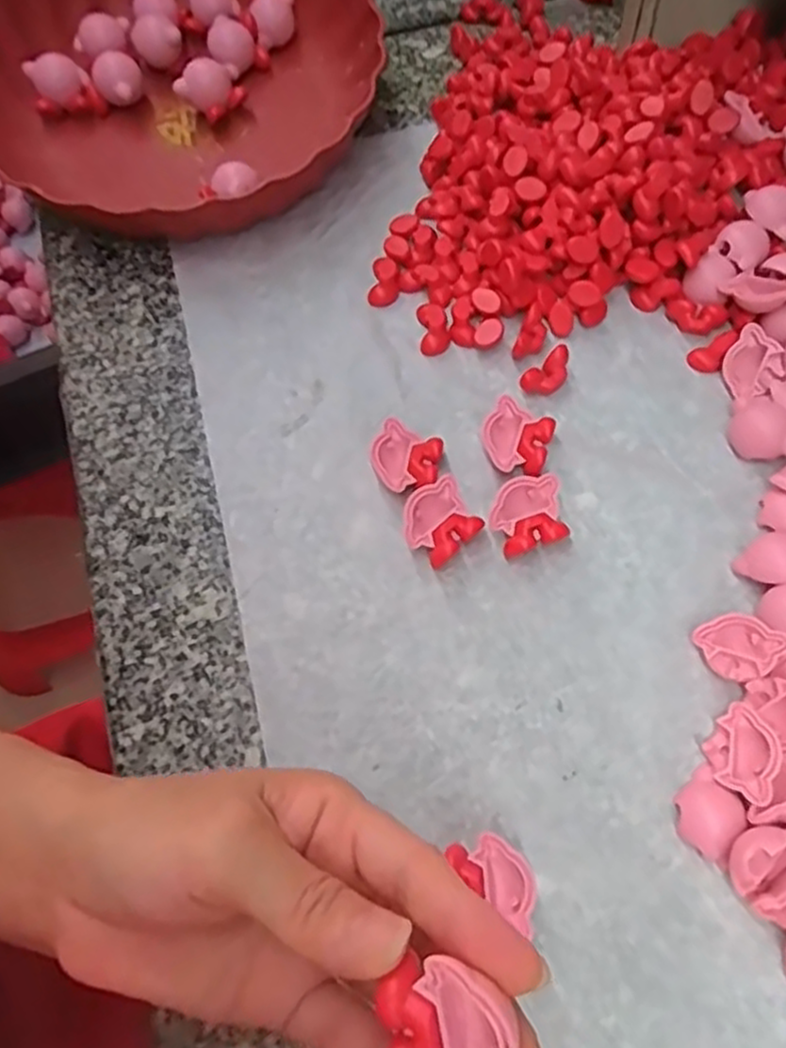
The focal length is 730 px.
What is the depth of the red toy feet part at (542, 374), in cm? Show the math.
Edge pixels: (522, 390), (569, 353)
True size ≈ 3.1 cm
Size in the image = √((569 − 522)² + (390 − 353)²) = 60 px
Distance = focal length × true size / size in the image = 730 × 3.1 / 60 = 37.7 cm
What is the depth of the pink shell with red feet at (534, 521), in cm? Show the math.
Edge pixels: (489, 526), (558, 500)
True size ≈ 3.5 cm
Size in the image = √((558 − 489)² + (526 − 500)²) = 74 px
Distance = focal length × true size / size in the image = 730 × 3.5 / 74 = 34.5 cm
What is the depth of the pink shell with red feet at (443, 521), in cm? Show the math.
Edge pixels: (415, 490), (458, 550)
True size ≈ 3.5 cm
Size in the image = √((458 − 415)² + (550 − 490)²) = 74 px
Distance = focal length × true size / size in the image = 730 × 3.5 / 74 = 34.5 cm
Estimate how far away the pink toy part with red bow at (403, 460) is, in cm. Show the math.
Edge pixels: (396, 419), (396, 493)
True size ≈ 3.6 cm
Size in the image = 493 − 419 = 74 px
Distance = focal length × true size / size in the image = 730 × 3.6 / 74 = 35.5 cm
